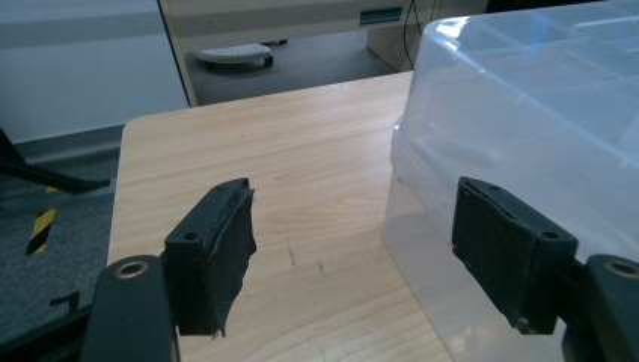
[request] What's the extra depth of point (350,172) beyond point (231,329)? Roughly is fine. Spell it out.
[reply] thirteen centimetres
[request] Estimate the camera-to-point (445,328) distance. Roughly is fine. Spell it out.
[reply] twenty-three centimetres
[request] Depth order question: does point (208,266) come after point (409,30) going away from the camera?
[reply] no
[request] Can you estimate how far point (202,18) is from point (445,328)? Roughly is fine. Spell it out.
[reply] one hundred thirty-four centimetres
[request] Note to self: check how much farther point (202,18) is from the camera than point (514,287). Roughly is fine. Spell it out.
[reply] one hundred sixteen centimetres
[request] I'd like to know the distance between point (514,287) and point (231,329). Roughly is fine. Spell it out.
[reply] twenty-one centimetres
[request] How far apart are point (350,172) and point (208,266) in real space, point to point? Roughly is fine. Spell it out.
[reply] thirty centimetres
